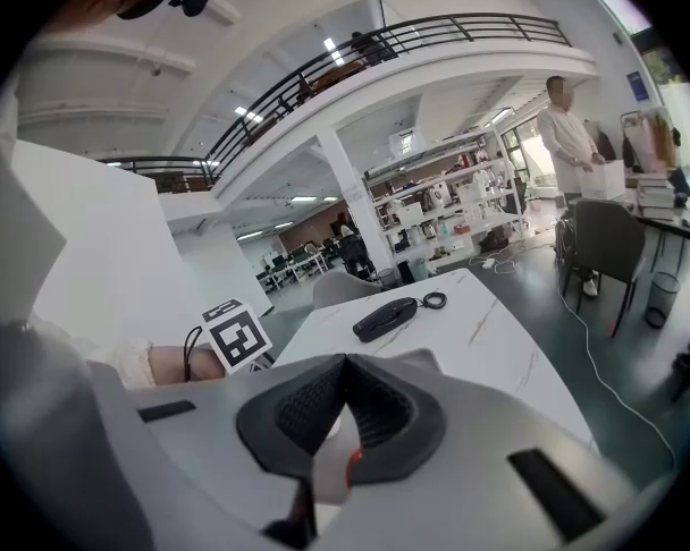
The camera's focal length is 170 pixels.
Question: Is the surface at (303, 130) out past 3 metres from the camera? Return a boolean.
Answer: False

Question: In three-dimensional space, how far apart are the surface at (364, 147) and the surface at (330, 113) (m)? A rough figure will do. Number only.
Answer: 1.9

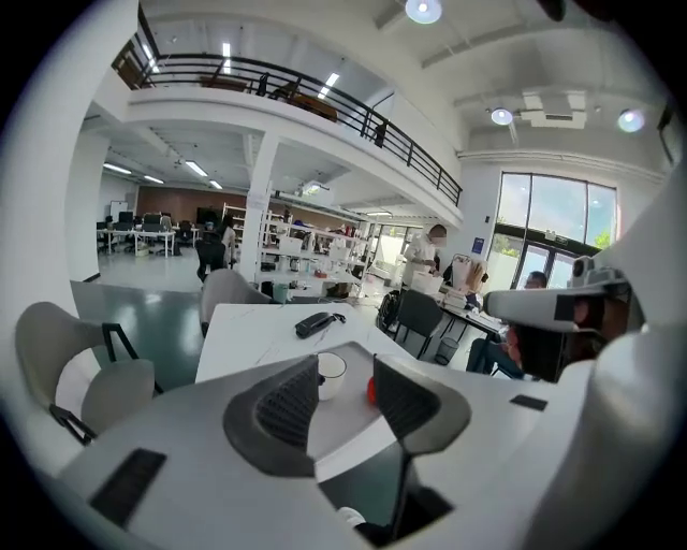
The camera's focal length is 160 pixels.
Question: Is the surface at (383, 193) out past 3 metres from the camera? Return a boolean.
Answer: True

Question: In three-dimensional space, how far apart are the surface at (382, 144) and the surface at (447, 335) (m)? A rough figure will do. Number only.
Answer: 3.7

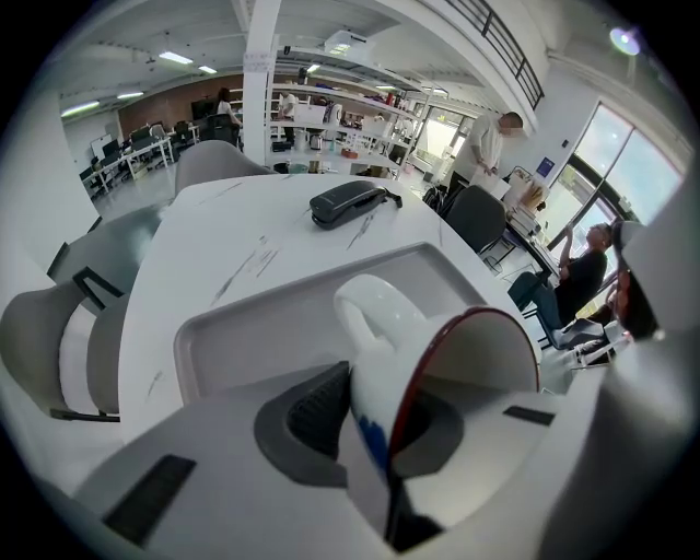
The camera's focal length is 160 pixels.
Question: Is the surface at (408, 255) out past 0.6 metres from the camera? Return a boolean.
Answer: False

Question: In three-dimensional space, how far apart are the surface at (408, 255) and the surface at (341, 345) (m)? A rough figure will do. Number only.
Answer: 0.2

